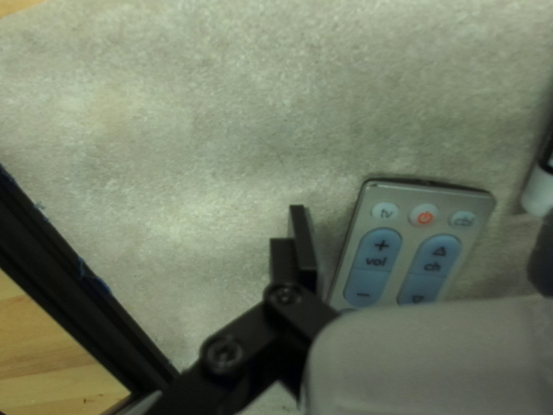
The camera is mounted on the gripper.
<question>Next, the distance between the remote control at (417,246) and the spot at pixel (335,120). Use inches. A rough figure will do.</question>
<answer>2 in.</answer>
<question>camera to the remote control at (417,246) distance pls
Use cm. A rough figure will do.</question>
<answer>16 cm.</answer>
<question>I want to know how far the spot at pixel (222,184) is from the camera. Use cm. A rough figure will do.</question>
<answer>17 cm.</answer>
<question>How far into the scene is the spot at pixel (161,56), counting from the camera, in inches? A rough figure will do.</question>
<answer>5 in.</answer>
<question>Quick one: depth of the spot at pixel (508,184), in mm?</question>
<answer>167 mm.</answer>
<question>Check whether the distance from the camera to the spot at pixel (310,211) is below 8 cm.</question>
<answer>No.</answer>
